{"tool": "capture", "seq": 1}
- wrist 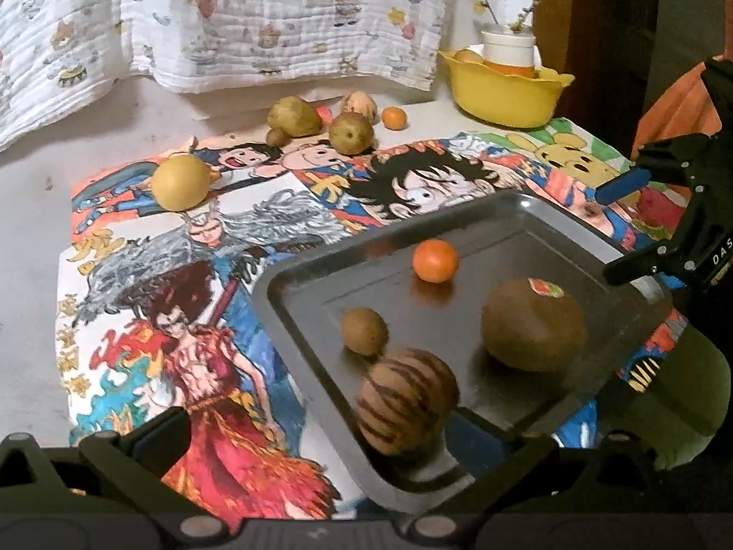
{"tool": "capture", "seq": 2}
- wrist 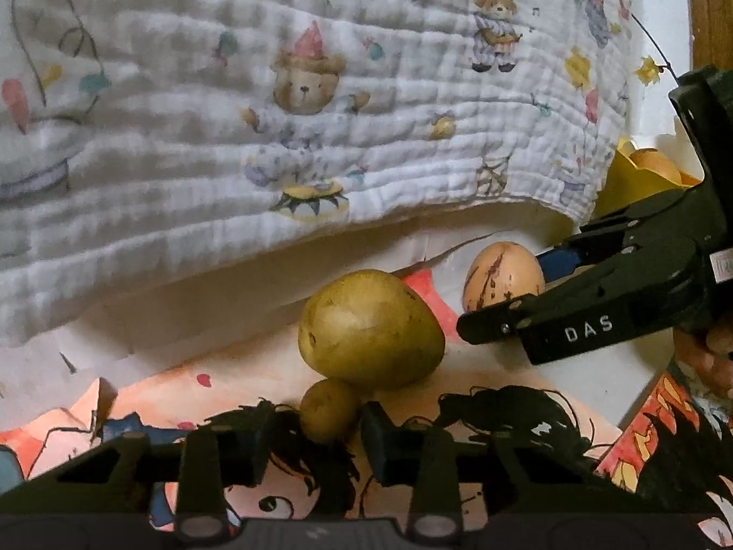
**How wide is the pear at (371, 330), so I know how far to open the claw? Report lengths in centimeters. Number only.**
6

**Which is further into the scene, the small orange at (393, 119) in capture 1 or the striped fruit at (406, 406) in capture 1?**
small orange

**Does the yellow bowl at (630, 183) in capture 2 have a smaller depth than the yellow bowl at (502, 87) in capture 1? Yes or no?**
Yes.

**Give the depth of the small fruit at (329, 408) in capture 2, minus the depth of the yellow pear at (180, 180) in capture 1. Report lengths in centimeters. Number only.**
-19

